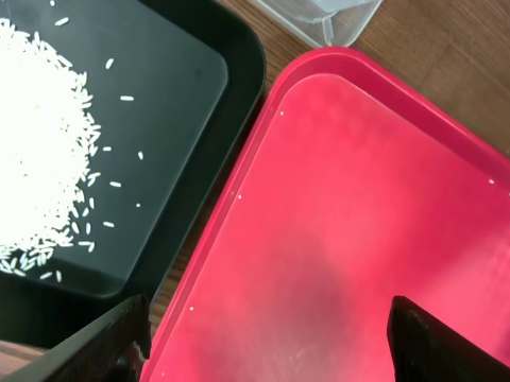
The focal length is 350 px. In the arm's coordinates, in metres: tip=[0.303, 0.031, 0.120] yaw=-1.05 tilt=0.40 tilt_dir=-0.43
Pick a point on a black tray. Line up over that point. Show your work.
Black tray: pixel (186, 97)
Where the gripper would land: (201, 200)
Error right in the picture: about -0.007 m
Error up in the picture: about 0.062 m
Picture right, in the arm's axes = (cos(yaw), sin(yaw)) = (cos(-1.05), sin(-1.05)) = (0.498, -0.867)
Picture up, in the arm's axes = (-sin(yaw), cos(yaw)) = (0.867, 0.498)
Move = error right * picture right + error up * picture up = -0.007 * (0.498, -0.867) + 0.062 * (0.867, 0.498) = (0.050, 0.037) m
Goal = tip + move = (0.303, 0.031) + (0.050, 0.037) = (0.353, 0.068) m
Length of the move = sqrt(0.050^2 + 0.037^2) = 0.062 m
Lined up before the move (within 0.02 m)? 0.062 >= 0.02, so no
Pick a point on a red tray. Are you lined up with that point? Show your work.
Red tray: pixel (388, 213)
Where the gripper would land: (201, 200)
Error right in the picture: about 0.142 m
Error up in the picture: about -0.023 m
Picture right, in the arm's axes = (cos(yaw), sin(yaw)) = (cos(-1.05), sin(-1.05)) = (0.498, -0.867)
Picture up, in the arm's axes = (-sin(yaw), cos(yaw)) = (0.867, 0.498)
Move = error right * picture right + error up * picture up = 0.142 * (0.498, -0.867) + (-0.023) * (0.867, 0.498) = (0.051, -0.135) m
Goal = tip + move = (0.303, 0.031) + (0.051, -0.135) = (0.354, -0.104) m
Length of the move = sqrt(0.051^2 + (-0.135)^2) = 0.144 m
Lined up (within 0.02 m)? 0.144 >= 0.02, so no
